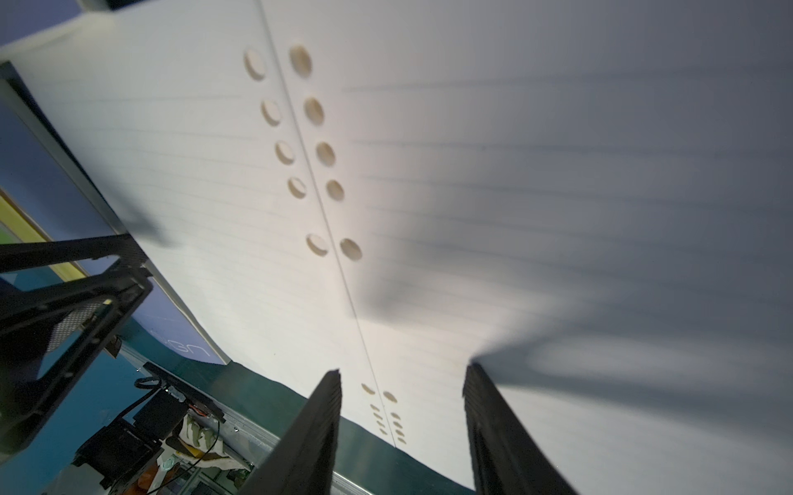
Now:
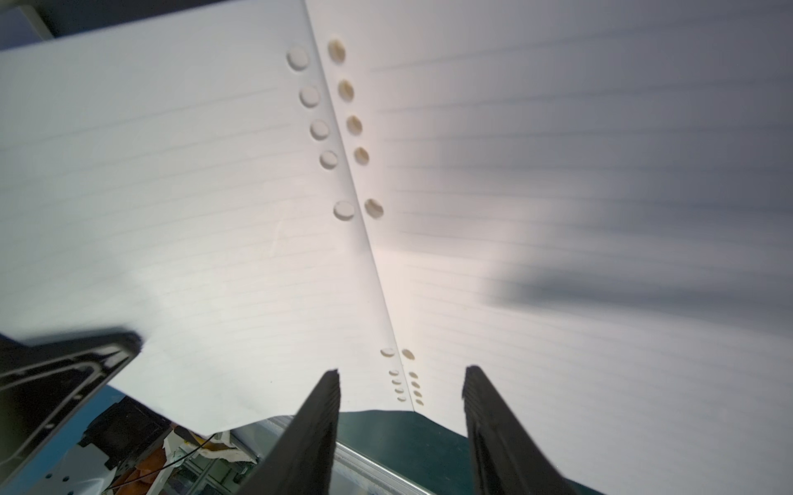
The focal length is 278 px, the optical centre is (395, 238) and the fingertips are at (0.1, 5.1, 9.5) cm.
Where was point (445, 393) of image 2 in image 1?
[426, 437]
